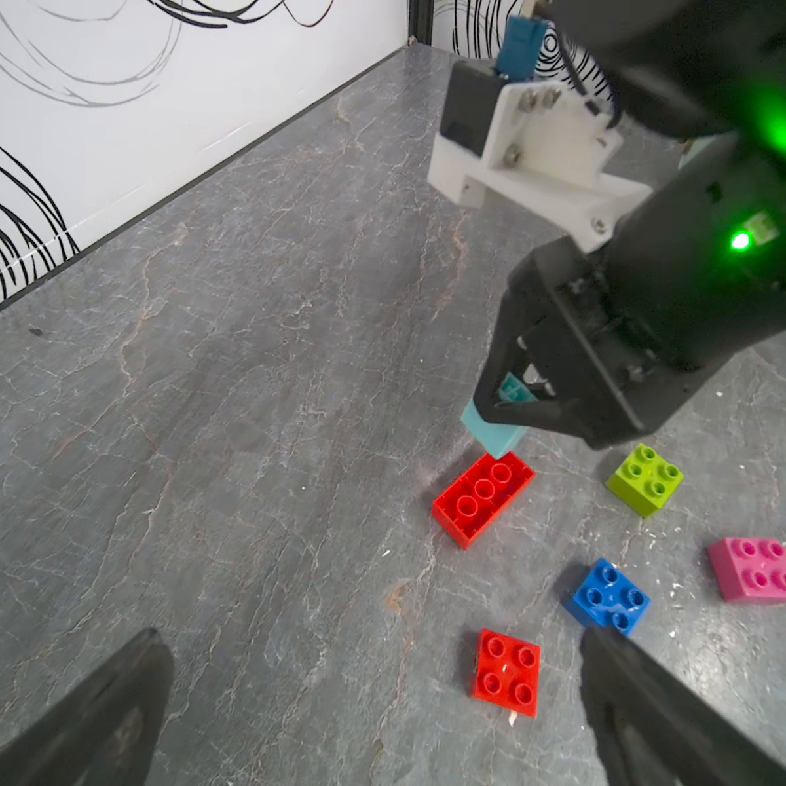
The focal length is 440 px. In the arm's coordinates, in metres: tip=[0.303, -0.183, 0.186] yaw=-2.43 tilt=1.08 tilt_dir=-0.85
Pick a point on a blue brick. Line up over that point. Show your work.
Blue brick: pixel (608, 601)
Spot straight below the gripper: (380, 692)
Offset right in the picture ~ 0.130 m
Offset up in the picture ~ 0.039 m
Picture right, in the arm's axes = (cos(yaw), sin(yaw)) = (cos(-2.43), sin(-2.43)) = (-0.757, -0.653)
Picture up, in the arm's axes = (-sin(yaw), cos(yaw)) = (0.653, -0.757)
Move = offset right * picture right + offset up * picture up = 0.130 * (-0.757, -0.653) + 0.039 * (0.653, -0.757) = (-0.073, -0.114) m
Target = tip + move = (0.303, -0.183) + (-0.073, -0.114) = (0.230, -0.297) m
Length of the move = sqrt((-0.073)**2 + (-0.114)**2) = 0.135 m
Lined up to begin with (within 0.02 m)? 0.135 >= 0.02, so no
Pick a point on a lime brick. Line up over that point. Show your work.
Lime brick: pixel (647, 479)
Spot straight below the gripper: (380, 692)
Offset right in the picture ~ 0.176 m
Offset up in the picture ~ 0.109 m
Picture right, in the arm's axes = (cos(yaw), sin(yaw)) = (cos(-2.43), sin(-2.43)) = (-0.757, -0.653)
Picture up, in the arm's axes = (-sin(yaw), cos(yaw)) = (0.653, -0.757)
Move = offset right * picture right + offset up * picture up = 0.176 * (-0.757, -0.653) + 0.109 * (0.653, -0.757) = (-0.062, -0.197) m
Target = tip + move = (0.303, -0.183) + (-0.062, -0.197) = (0.241, -0.380) m
Length of the move = sqrt((-0.062)**2 + (-0.197)**2) = 0.207 m
Lined up to begin with (within 0.02 m)? 0.207 >= 0.02, so no
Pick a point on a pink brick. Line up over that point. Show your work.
Pink brick: pixel (756, 577)
Spot straight below the gripper: (380, 692)
Offset right in the picture ~ 0.218 m
Offset up in the picture ~ 0.050 m
Picture right, in the arm's axes = (cos(yaw), sin(yaw)) = (cos(-2.43), sin(-2.43)) = (-0.757, -0.653)
Picture up, in the arm's axes = (-sin(yaw), cos(yaw)) = (0.653, -0.757)
Move = offset right * picture right + offset up * picture up = 0.218 * (-0.757, -0.653) + 0.050 * (0.653, -0.757) = (-0.132, -0.180) m
Target = tip + move = (0.303, -0.183) + (-0.132, -0.180) = (0.171, -0.363) m
Length of the move = sqrt((-0.132)**2 + (-0.180)**2) = 0.223 m
Lined up to begin with (within 0.02 m)? 0.223 >= 0.02, so no
